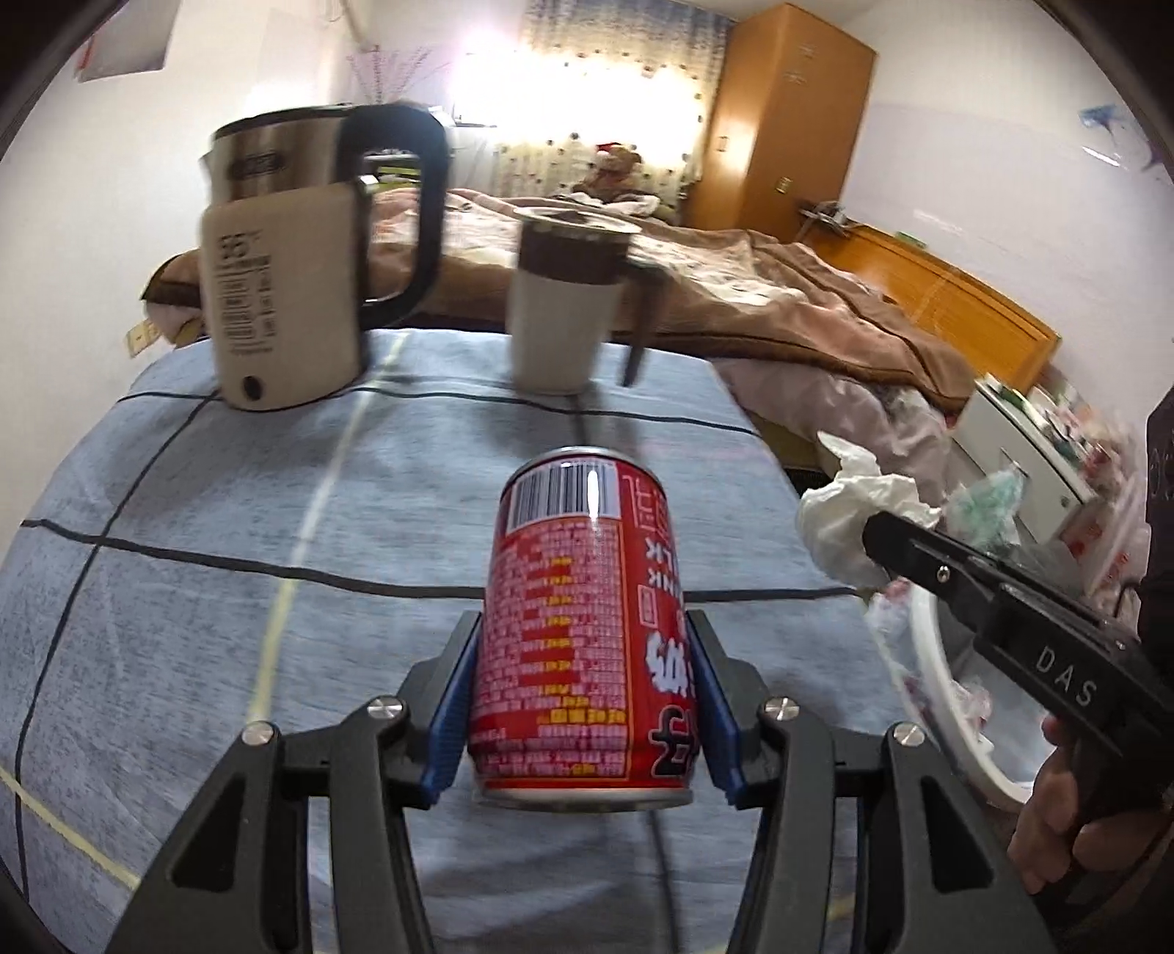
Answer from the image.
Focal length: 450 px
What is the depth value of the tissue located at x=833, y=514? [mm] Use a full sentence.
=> Measured from the camera, the tissue located at x=833, y=514 is 148mm away.
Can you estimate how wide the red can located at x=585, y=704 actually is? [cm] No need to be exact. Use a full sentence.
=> A grasp on the red can located at x=585, y=704 requires a jaw opening of about 5cm.
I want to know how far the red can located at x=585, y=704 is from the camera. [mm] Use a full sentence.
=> From the lens, the red can located at x=585, y=704 is about 78mm away.
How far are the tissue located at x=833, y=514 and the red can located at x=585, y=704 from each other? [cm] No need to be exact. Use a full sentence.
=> The direct distance between the tissue located at x=833, y=514 and the red can located at x=585, y=704 works out to 12cm.
